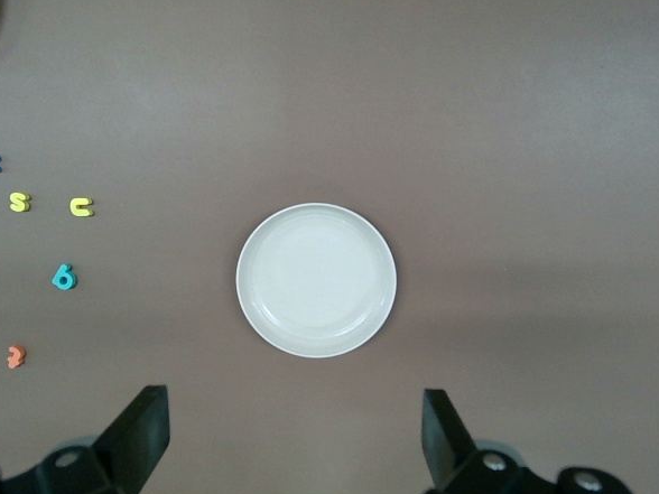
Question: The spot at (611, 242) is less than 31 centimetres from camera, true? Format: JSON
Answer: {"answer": false}

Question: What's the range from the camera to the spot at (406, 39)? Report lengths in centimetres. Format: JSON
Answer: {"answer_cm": 50.5}

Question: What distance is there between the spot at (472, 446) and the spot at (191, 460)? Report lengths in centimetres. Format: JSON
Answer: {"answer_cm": 60.6}

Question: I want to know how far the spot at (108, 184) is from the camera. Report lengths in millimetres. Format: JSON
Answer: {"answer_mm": 546}

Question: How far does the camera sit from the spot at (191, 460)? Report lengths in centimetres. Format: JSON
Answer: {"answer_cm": 61.4}

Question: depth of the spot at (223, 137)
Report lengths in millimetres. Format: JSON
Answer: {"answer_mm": 532}

